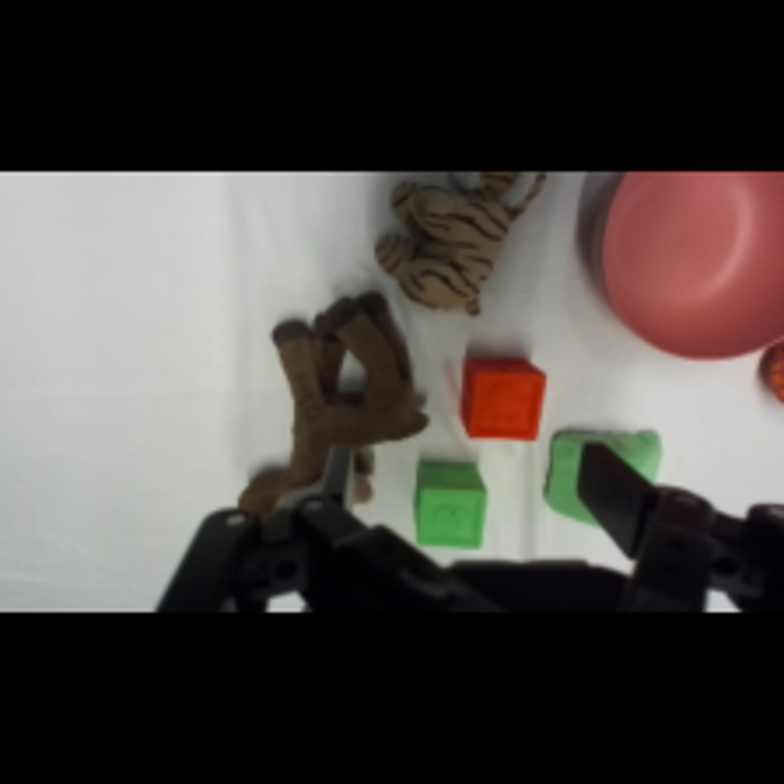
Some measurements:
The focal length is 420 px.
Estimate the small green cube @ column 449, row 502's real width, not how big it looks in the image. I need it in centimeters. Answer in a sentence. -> The width across the small green cube @ column 449, row 502 works out to 6.1cm.
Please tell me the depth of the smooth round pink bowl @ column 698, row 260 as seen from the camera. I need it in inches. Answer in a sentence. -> In camera coordinates, the smooth round pink bowl @ column 698, row 260 has a depth of 13.6in.
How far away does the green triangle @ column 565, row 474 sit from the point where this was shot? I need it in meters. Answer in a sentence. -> The distance from the camera to the green triangle @ column 565, row 474 is 0.384m.
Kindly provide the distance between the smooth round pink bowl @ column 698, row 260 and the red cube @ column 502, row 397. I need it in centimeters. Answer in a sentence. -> The actual distance between the smooth round pink bowl @ column 698, row 260 and the red cube @ column 502, row 397 is close to 19.9cm.
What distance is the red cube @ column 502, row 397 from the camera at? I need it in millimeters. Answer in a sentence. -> From the lens, the red cube @ column 502, row 397 is about 335mm away.
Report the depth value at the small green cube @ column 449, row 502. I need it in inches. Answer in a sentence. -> In this image, the depth of the small green cube @ column 449, row 502 is roughly 14.3in.
